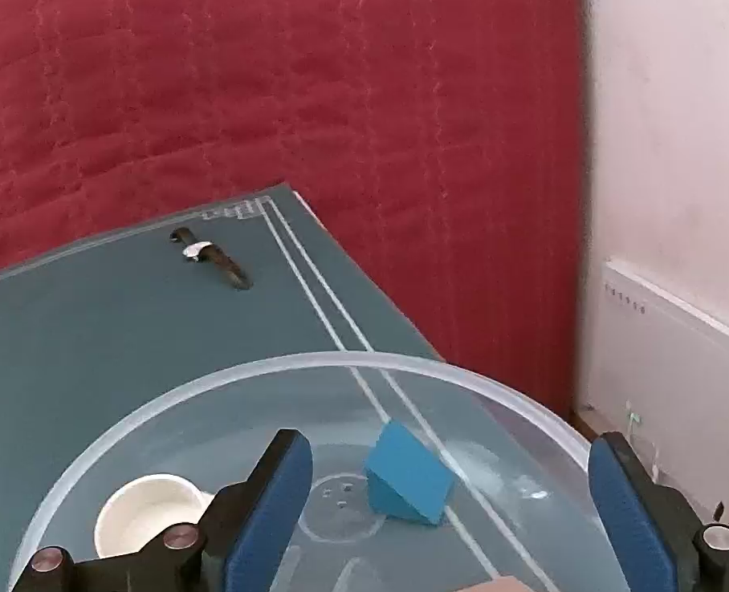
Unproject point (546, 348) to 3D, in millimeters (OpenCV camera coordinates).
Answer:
(352, 103, 910)

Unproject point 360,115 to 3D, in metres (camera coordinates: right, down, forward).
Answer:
(-0.011, -0.241, 0.631)

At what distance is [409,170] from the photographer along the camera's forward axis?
680 millimetres

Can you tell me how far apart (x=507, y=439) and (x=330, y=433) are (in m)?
0.082

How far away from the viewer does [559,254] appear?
83.1 centimetres

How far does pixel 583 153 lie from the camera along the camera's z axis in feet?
2.510

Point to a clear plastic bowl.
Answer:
(318,361)

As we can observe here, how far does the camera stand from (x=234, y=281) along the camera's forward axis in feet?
1.262

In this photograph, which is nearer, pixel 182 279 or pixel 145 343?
pixel 145 343

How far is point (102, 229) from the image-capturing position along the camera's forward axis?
22.88 inches

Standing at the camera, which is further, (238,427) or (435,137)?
(435,137)

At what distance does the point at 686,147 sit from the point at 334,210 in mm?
511

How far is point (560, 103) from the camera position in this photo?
2.339 feet

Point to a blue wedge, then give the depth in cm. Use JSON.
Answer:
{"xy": [406, 481], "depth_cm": 17.7}

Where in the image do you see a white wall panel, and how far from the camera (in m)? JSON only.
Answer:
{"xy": [687, 397], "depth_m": 0.658}

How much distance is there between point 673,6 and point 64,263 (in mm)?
855

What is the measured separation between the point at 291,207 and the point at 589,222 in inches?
22.34

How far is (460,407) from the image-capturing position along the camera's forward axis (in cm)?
20.5

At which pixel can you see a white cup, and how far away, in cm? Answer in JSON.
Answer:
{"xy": [149, 517], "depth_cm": 16.8}

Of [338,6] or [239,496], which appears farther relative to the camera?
[338,6]

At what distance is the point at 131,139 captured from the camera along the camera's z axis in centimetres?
55.5

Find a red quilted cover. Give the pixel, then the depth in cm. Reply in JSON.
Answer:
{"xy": [205, 4], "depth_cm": 51.4}
